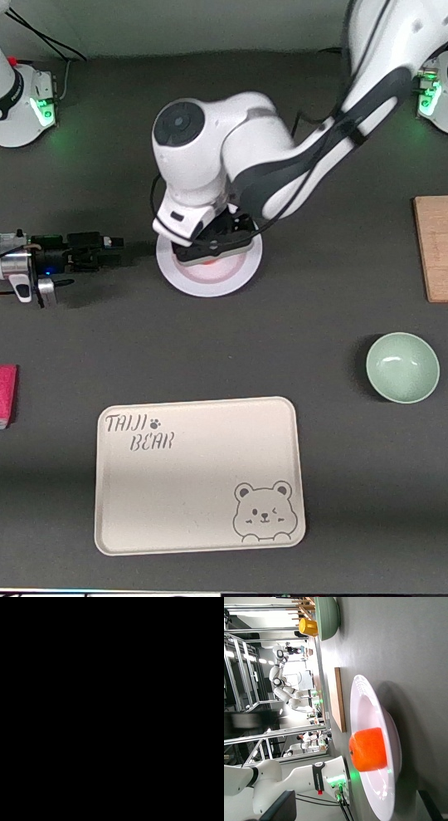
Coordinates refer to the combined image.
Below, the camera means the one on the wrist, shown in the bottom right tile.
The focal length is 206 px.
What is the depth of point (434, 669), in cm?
17.6
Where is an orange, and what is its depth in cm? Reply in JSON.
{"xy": [368, 749], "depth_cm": 28.7}
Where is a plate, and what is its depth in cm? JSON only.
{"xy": [374, 703], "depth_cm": 24.3}
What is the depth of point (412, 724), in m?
0.230
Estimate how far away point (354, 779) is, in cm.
72.6
